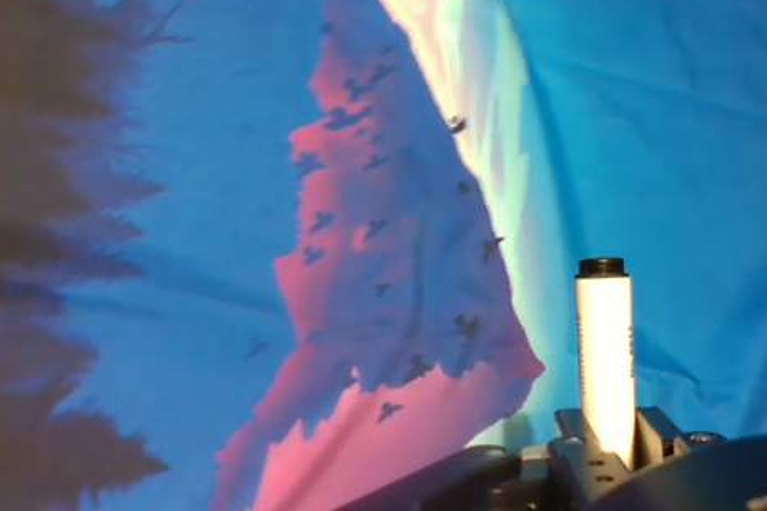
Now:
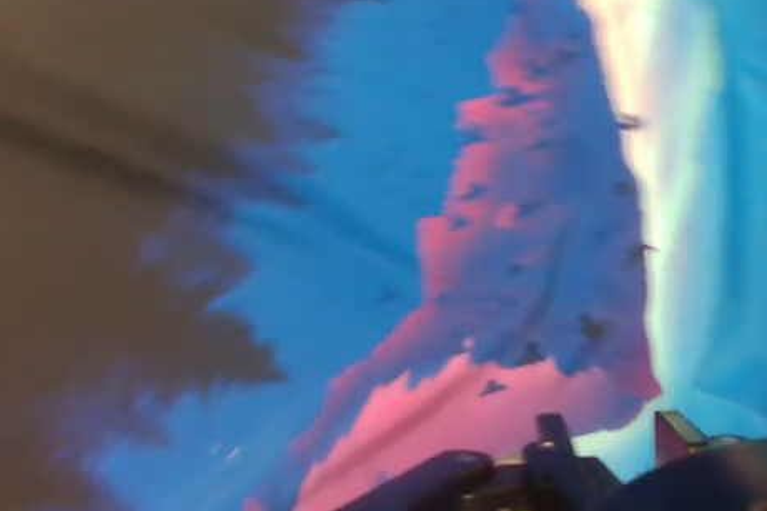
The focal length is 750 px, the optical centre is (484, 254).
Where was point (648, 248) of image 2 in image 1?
[500, 240]
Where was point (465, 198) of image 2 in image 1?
[315, 229]
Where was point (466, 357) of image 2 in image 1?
[356, 387]
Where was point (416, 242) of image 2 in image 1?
[276, 283]
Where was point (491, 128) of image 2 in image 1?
[326, 154]
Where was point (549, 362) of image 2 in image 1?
[437, 369]
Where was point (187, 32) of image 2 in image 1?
out of view
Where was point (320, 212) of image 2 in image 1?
[162, 274]
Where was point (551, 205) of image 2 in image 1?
[402, 219]
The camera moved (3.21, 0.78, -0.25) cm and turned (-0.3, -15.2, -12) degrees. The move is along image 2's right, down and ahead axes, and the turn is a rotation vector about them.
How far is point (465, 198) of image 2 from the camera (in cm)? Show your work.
Same point in image 1: (315, 229)
Lens distortion: small
With the camera's turn undone = (315, 229) rotated by (0.3, 15.2, 12) degrees = (524, 212)
Parallax in x = 524 - 465 = 59 px
Pixels from centre = 524 - 484 = 40 px
Depth = (focal length * move right - pixels from centre * move ahead) / parallax = (750 * 3.21 - 40 * (-0.25)) / 59 = (2407.5 - (-10)) / 59 = 2417.5 / 59 = 41.0 cm
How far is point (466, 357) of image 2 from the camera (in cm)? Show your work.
Same point in image 1: (356, 387)
Lens distortion: small
With the camera's turn undone = (356, 387) rotated by (0.3, 15.2, 12) degrees = (531, 373)
Parallax in x = 531 - 466 = 65 px
Pixels from centre = 531 - 484 = 47 px
Depth = (focal length * move right - pixels from centre * move ahead) / parallax = (750 * 3.21 - 47 * (-0.25)) / 65 = (2407.5 - (-11.75)) / 65 = 2419.25 / 65 = 37.2 cm
